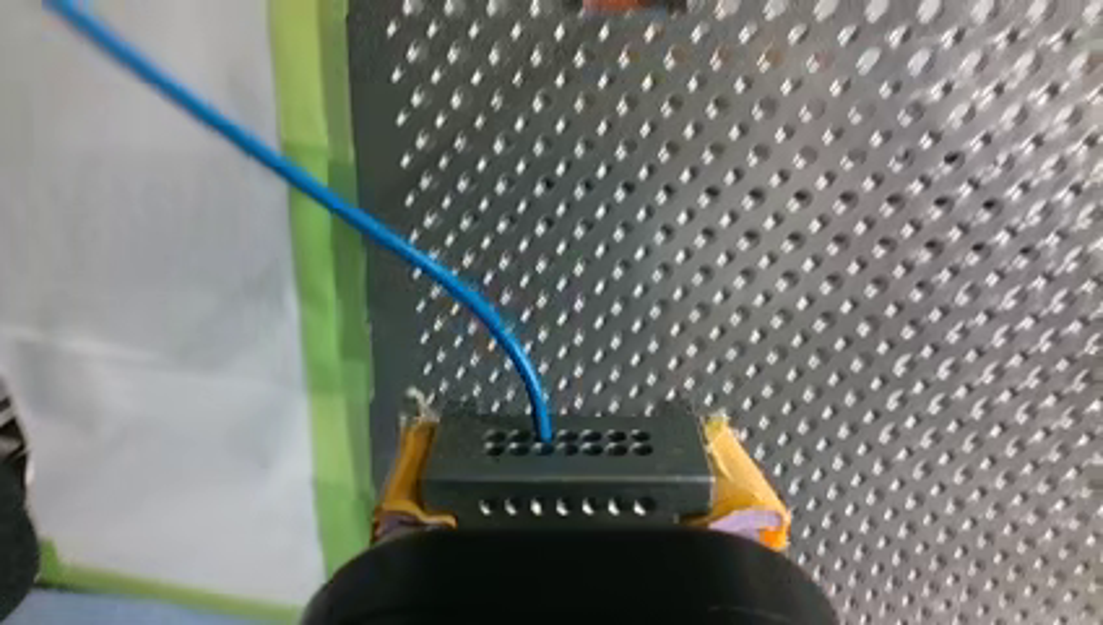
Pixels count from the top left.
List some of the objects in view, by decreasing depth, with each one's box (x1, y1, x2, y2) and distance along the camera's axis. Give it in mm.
1. green tape: [39, 542, 299, 622], 638 mm
2. green tape: [268, 0, 375, 573], 382 mm
3. textured metal sheet: [349, 0, 1103, 625], 361 mm
4. textured metal sheet: [421, 404, 713, 526], 113 mm

